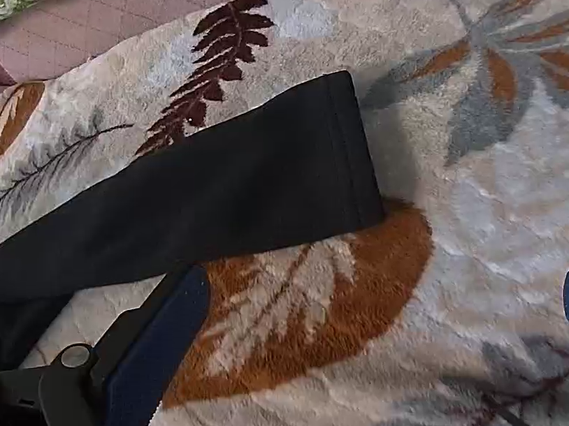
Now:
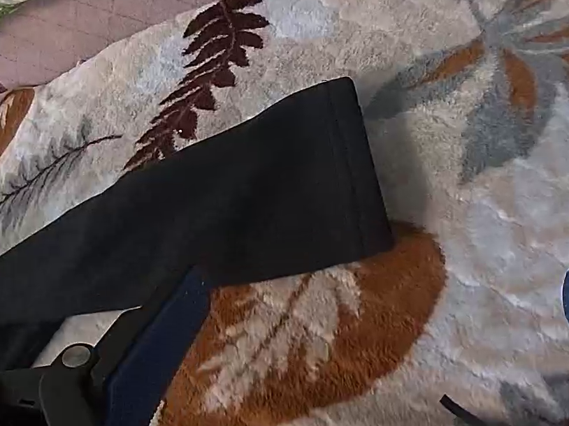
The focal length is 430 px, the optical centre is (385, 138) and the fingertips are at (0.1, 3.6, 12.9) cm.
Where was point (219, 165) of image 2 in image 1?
[226, 152]
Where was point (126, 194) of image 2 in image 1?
[137, 177]
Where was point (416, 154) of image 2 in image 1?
[406, 140]
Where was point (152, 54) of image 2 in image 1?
[163, 50]
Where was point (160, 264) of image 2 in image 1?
[168, 246]
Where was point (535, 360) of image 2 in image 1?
[515, 322]
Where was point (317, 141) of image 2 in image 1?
[317, 134]
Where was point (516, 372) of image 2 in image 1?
[497, 334]
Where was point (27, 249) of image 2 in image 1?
[37, 231]
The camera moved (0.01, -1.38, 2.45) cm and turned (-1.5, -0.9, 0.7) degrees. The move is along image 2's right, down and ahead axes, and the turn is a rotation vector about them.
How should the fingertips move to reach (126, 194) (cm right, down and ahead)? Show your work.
Same point in image 1: (137, 177)
Lens distortion: too large to triangulate
Estimated depth: about 21.4 cm
Right of the camera: about -15.0 cm
Down from the camera: about 3.2 cm
Offset = (right, down, depth) - fingertips = (-15.0, 3.2, 21.4) - (0.1, 3.6, 12.9) = (-15.1, -0.4, 8.5) cm
Between the fingers? no
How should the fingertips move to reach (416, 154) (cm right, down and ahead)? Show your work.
Same point in image 1: (406, 140)
Lens distortion: small
Without the rotation = (406, 140) rotated by (1.5, 0.9, -0.7) degrees = (413, 128)
Disparity in y = 128 - 154 = -26 px
Pixels from centre = 128 - 138 = -10 px
Depth = (focal length * move down - pixels from centre * move ahead) / disparity = (430 * (-1.38) - (-10) * 2.45) / (-26) = (-593.4 - (-24.5)) / (-26) = -568.9 / (-26) = 21.9 cm
Right of the camera = (x - centre x) * depth / focal length = (416 - 385) * 21.9 / 430 = 1.6 cm
Down from the camera = (y - centre y) * depth / focal length = (154 - 138) * 21.9 / 430 = 0.8 cm
Offset = (right, down, depth) - fingertips = (1.6, 0.8, 21.9) - (0.1, 3.6, 12.9) = (1.5, -2.8, 9.0) cm
Between the fingers? no
